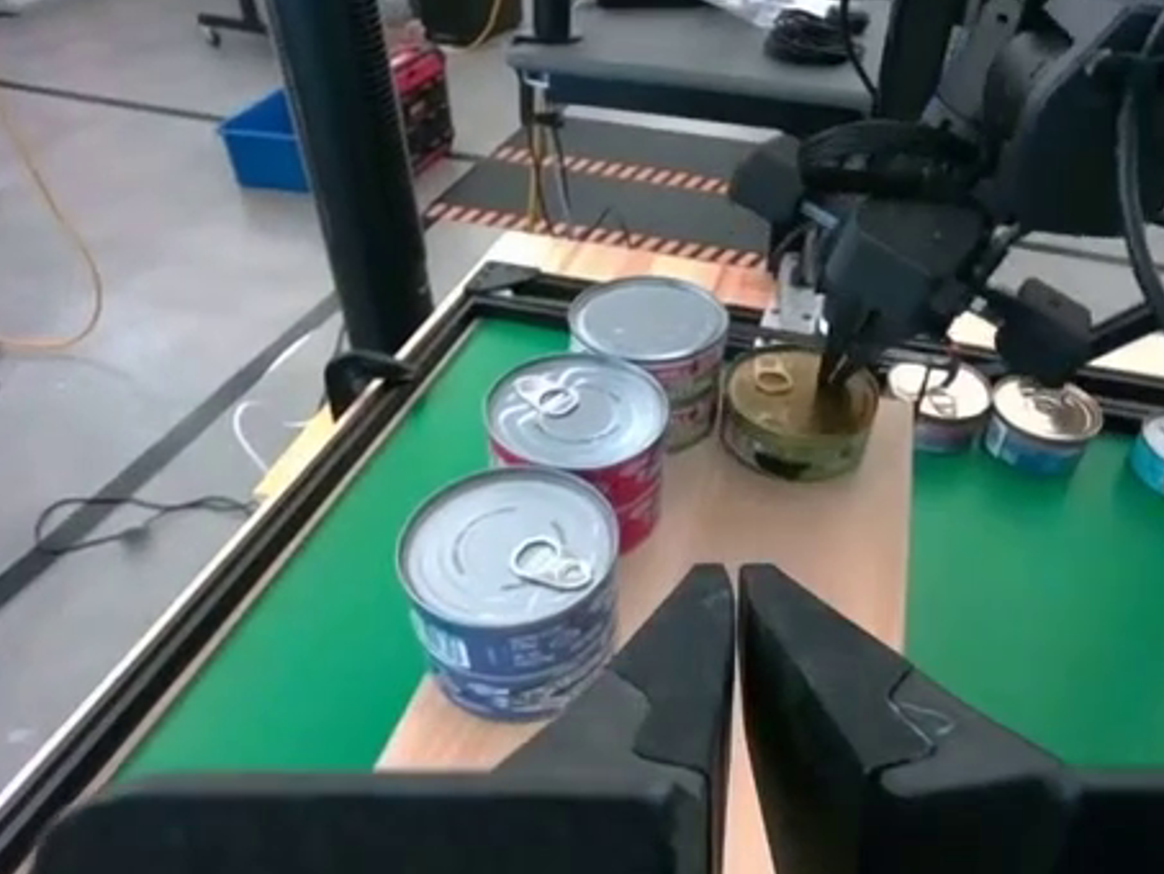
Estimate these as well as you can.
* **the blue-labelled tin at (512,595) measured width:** 7.7cm
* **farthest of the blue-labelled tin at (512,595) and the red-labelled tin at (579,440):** the red-labelled tin
